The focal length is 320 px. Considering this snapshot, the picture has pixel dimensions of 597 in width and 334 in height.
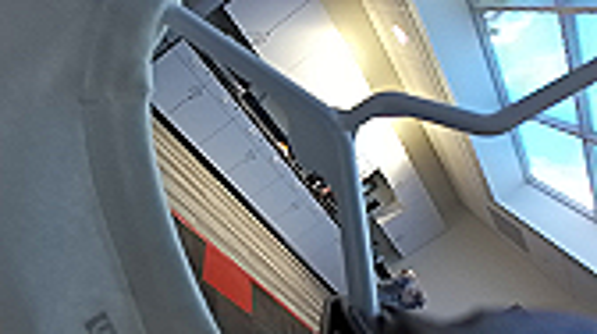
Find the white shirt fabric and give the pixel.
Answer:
(72,168)

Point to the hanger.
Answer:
(350,197)

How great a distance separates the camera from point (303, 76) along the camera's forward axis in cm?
367.8
